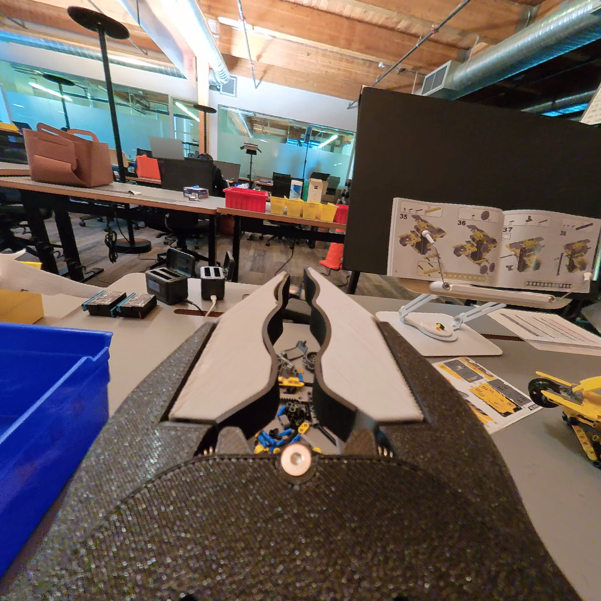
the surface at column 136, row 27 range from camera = 433.4cm
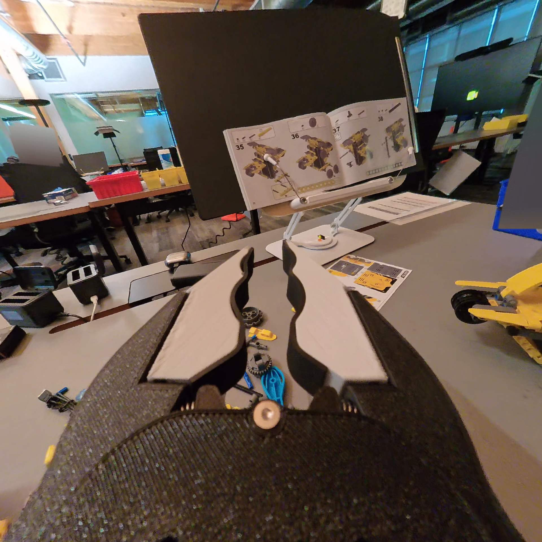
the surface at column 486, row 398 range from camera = 21.5cm
